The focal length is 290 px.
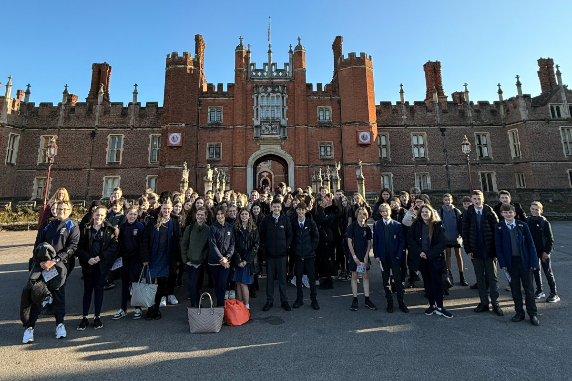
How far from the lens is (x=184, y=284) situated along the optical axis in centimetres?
673

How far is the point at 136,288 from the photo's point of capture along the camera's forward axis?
4453 mm

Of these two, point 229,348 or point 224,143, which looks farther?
point 224,143

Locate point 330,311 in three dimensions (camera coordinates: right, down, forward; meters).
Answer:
(0.77, 2.09, 4.93)

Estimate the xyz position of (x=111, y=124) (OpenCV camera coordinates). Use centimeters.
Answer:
(-1454, -551, 2381)

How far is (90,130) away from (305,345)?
2682 centimetres

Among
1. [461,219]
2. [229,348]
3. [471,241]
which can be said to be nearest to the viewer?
[229,348]

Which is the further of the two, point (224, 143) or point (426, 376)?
point (224, 143)

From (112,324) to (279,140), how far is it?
18259mm

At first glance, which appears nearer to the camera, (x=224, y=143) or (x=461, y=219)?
(x=461, y=219)

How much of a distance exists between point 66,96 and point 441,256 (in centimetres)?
3167

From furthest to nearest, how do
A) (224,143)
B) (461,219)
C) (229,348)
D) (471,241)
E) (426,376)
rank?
(224,143) > (461,219) > (471,241) > (229,348) > (426,376)

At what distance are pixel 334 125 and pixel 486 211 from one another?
696 inches

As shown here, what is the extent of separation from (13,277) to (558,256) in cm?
1444

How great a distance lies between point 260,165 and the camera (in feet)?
139

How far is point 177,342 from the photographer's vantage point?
12.6 feet

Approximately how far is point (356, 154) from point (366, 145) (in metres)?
0.95

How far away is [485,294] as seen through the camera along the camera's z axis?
15.5ft

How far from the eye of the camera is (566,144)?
23.0 meters

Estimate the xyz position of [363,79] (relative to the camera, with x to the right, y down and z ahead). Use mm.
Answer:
(5844, -8397, 21531)

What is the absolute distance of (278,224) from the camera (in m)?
5.29

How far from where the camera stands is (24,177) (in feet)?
74.4

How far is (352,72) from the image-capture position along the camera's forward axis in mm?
21672
